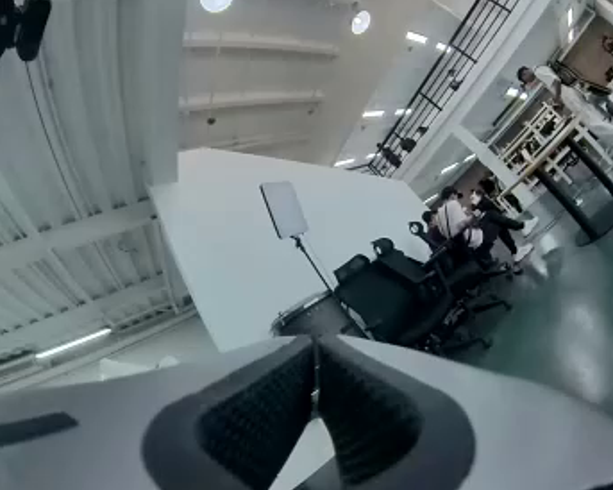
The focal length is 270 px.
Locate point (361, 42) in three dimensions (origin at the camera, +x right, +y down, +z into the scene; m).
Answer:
(1.435, -5.234, 5.747)

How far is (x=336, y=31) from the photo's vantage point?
557.0 centimetres

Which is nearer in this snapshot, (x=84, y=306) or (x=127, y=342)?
(x=84, y=306)

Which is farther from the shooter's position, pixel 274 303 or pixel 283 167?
pixel 283 167

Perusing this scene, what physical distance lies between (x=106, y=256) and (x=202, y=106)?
431.9cm

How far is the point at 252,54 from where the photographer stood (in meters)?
5.11

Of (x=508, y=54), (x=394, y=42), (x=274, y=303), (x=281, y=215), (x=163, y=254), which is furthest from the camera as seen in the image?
(x=394, y=42)

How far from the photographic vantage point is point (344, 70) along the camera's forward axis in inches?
254.63

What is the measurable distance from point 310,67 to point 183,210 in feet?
20.32

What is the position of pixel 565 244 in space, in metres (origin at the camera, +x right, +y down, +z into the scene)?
(2.395, 0.075, 1.929)

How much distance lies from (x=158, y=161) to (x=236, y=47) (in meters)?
4.59

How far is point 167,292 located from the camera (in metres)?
4.07

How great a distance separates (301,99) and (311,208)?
16.204 ft

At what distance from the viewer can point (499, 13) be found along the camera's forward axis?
3328 millimetres

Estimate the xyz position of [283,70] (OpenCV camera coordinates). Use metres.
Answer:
(-0.615, -4.342, 5.904)

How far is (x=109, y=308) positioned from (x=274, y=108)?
6.06 metres

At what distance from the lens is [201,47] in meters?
4.36

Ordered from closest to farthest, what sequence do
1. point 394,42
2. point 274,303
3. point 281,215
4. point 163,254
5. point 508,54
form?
point 281,215 < point 274,303 < point 163,254 < point 508,54 < point 394,42

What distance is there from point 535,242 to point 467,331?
163.3 centimetres

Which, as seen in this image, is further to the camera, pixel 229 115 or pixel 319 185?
pixel 229 115

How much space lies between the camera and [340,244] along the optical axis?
3.21m

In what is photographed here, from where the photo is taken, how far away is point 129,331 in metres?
4.32

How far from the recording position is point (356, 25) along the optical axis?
14.591ft
